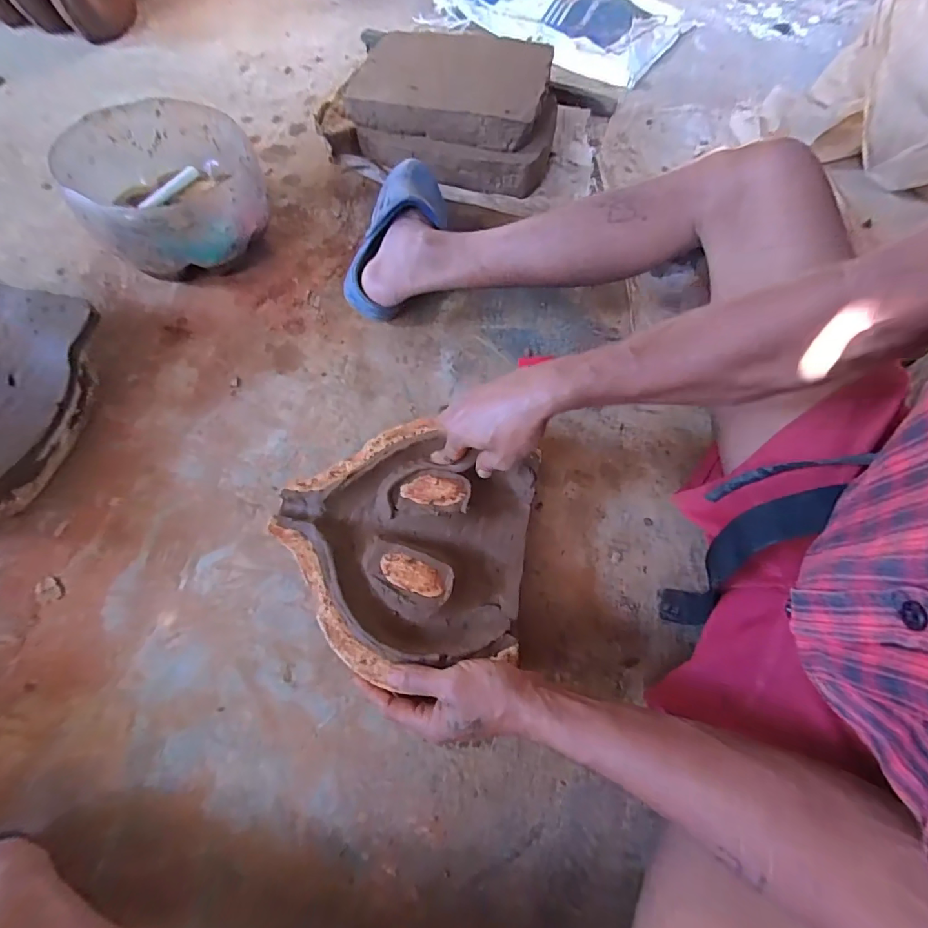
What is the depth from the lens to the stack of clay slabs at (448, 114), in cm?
77.4
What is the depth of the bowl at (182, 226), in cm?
64.2
